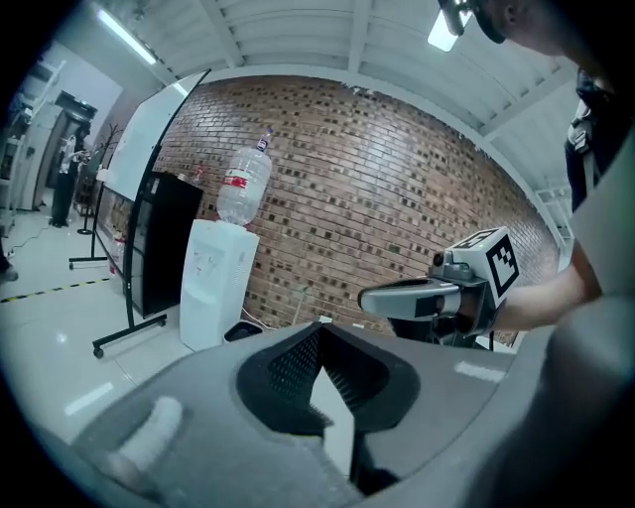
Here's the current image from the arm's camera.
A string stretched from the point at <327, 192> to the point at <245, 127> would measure 95.7 centimetres.
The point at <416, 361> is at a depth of 5.0 centimetres.
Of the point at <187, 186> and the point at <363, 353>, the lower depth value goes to the point at <363, 353>.
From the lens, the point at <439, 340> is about 13.2 centimetres away.
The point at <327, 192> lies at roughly 100.5 centimetres from the camera.
